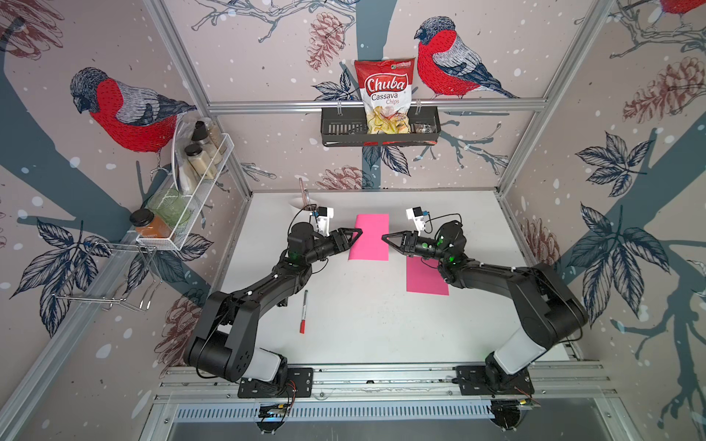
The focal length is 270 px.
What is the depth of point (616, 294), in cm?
72.8
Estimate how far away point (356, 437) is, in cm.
68.4
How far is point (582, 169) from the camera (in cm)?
82.1
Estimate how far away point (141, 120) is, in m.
0.707
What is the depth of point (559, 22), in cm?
78.1
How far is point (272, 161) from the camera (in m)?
1.150
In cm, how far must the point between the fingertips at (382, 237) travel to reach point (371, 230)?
3.9
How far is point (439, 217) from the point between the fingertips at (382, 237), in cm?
17.7
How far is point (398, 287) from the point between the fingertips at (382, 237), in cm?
23.5
